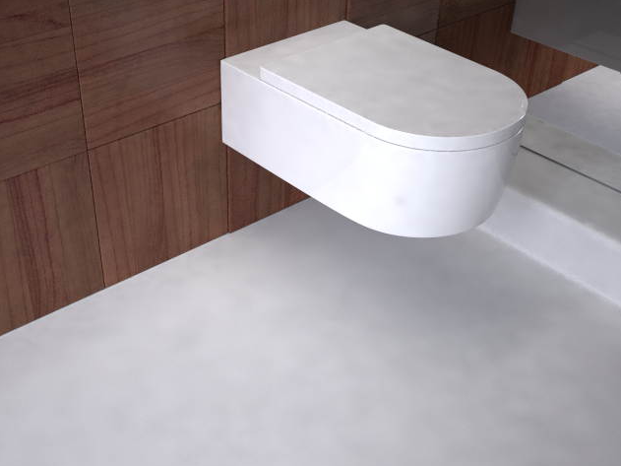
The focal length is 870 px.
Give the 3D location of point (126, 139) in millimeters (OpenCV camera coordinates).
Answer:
(-342, -174, 1610)

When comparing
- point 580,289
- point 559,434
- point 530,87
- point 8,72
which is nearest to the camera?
point 8,72

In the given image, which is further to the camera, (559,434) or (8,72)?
(559,434)

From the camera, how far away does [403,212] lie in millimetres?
1487

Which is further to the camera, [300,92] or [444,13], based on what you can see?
[444,13]

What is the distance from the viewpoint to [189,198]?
1790 millimetres

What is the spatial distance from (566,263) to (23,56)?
1.14 meters

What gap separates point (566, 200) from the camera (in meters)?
1.85

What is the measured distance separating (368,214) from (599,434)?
1.75ft

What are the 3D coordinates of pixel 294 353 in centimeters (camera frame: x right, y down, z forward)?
(-3, 22, 161)

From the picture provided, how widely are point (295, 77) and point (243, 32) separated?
192 millimetres

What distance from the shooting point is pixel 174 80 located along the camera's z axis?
5.34ft

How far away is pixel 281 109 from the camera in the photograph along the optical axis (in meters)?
1.59

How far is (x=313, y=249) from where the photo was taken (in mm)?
1885

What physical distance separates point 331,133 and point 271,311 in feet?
1.30

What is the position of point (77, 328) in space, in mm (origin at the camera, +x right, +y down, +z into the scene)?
(-446, 182, 1639)

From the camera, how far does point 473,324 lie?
1701mm

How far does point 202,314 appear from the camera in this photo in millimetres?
1689

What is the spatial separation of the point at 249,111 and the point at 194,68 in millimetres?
131

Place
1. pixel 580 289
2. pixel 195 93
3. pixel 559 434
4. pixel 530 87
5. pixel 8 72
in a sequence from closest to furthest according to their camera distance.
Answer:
pixel 8 72, pixel 559 434, pixel 195 93, pixel 580 289, pixel 530 87

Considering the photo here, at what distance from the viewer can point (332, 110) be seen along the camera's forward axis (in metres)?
1.49

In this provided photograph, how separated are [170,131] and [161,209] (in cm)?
17

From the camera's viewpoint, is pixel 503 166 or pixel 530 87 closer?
pixel 503 166
